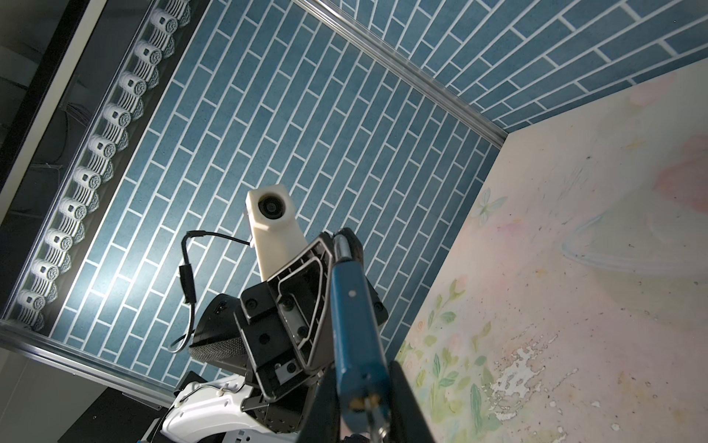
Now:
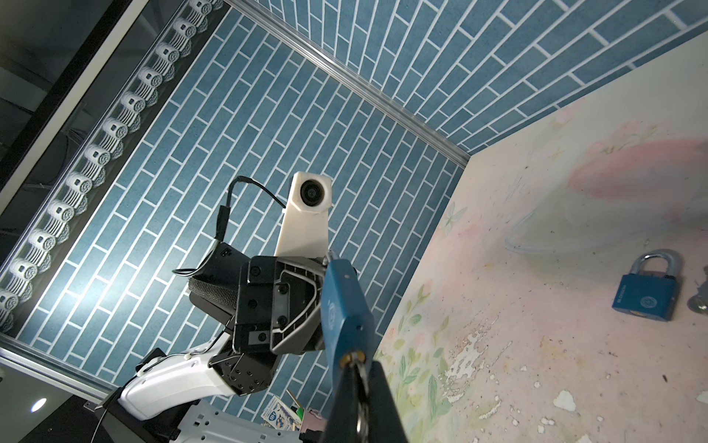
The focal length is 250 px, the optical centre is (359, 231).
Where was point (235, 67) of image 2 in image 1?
[242, 36]
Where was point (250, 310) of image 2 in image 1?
moved
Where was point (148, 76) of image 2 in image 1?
[146, 52]
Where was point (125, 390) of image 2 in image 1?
[166, 421]
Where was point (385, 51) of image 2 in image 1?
[419, 12]
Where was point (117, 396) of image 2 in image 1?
[159, 427]
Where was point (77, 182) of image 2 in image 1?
[85, 177]
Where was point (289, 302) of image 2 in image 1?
moved
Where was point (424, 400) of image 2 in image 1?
[466, 409]
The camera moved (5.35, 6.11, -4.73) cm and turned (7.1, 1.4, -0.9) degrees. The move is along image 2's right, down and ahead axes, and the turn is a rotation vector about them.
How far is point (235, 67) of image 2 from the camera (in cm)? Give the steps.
In image 1: (242, 36)
Lens distortion: small, but non-square pixels can throw off triangulation
Estimated depth: about 71.5 cm
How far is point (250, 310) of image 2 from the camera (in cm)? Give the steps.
In image 1: it moved, so can't triangulate
Estimated depth: about 17.2 cm
